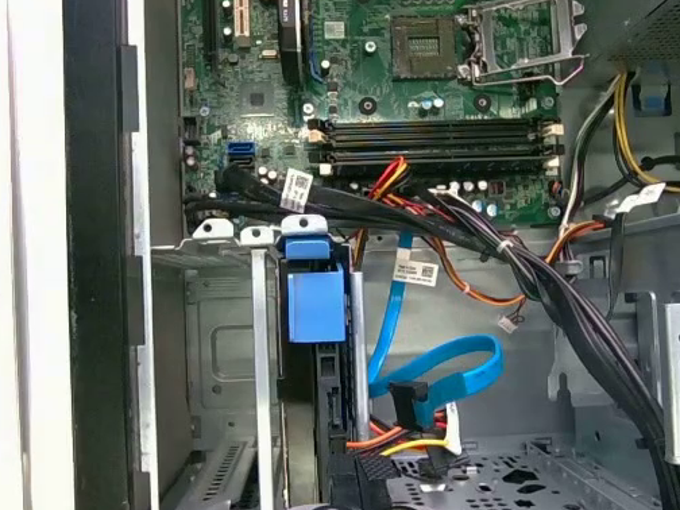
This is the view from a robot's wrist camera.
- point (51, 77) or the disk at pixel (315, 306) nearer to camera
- the disk at pixel (315, 306)
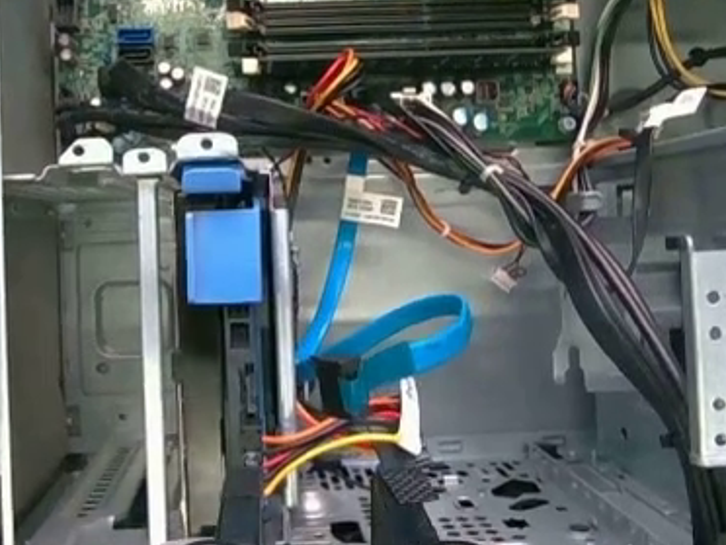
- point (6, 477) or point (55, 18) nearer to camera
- point (6, 477)
